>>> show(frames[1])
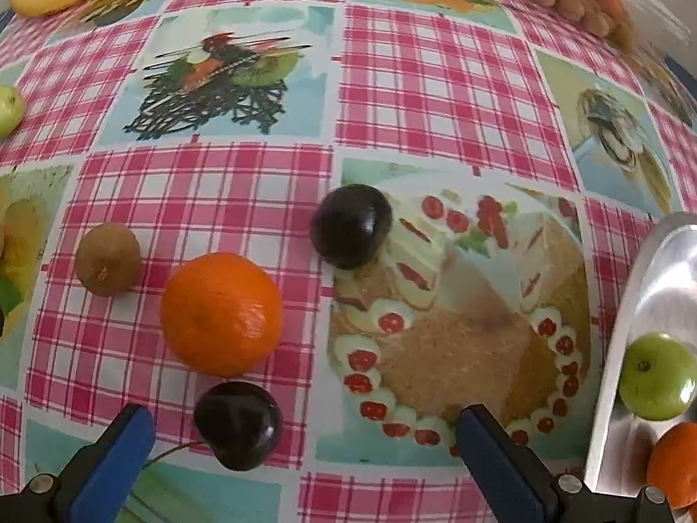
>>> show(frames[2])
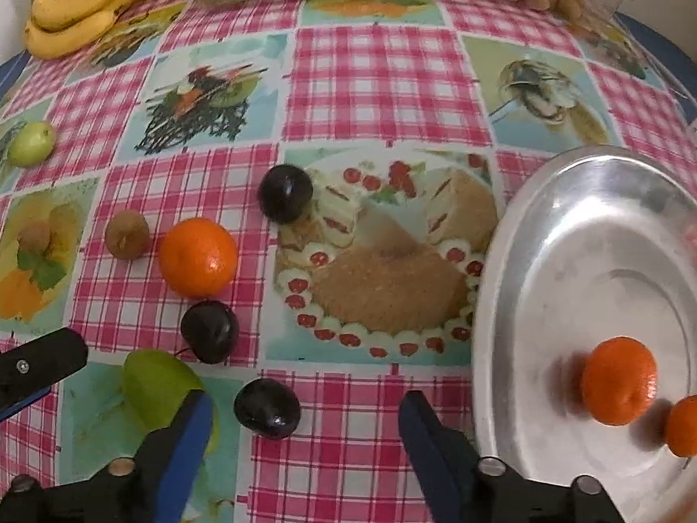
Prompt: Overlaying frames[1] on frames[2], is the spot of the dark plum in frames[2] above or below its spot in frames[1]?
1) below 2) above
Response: 1

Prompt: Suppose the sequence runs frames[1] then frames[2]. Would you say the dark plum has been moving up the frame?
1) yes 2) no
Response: 2

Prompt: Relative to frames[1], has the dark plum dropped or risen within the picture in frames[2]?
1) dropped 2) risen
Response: 1

